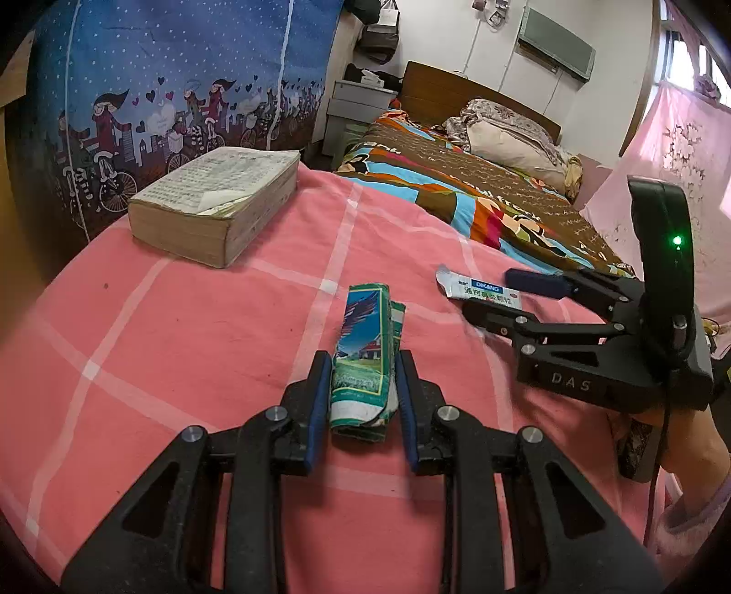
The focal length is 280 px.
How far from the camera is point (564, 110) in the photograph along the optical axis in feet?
5.242

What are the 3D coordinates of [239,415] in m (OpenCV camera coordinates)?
(-0.048, 0.049, 0.097)

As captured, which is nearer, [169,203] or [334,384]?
[334,384]

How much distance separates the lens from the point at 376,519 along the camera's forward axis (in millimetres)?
79

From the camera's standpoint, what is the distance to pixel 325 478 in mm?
87

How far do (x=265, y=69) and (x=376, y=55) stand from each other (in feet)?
5.294

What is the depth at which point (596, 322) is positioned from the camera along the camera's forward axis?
222mm

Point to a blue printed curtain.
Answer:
[174, 82]

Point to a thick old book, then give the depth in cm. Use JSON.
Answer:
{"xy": [215, 201], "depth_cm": 14.5}

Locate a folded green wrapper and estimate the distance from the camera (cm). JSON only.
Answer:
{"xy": [366, 357], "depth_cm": 11.2}

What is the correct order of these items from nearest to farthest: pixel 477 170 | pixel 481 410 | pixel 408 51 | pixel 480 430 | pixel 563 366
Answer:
pixel 480 430, pixel 563 366, pixel 481 410, pixel 477 170, pixel 408 51

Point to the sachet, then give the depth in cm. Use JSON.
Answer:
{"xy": [484, 290], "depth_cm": 18.4}

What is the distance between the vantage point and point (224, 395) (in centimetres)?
10.1

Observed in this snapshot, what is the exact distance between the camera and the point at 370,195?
0.804ft

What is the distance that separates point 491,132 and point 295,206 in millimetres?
1828

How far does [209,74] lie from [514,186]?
1.333 meters

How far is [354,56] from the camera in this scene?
169.0 cm

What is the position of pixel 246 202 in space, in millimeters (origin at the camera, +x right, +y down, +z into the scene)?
(-68, -53, 152)

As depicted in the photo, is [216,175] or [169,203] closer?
[169,203]

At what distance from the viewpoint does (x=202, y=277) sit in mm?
143

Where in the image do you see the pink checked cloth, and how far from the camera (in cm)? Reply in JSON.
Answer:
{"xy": [206, 329], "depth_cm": 12.1}

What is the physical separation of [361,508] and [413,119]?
2.337 meters

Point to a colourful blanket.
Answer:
[480,201]
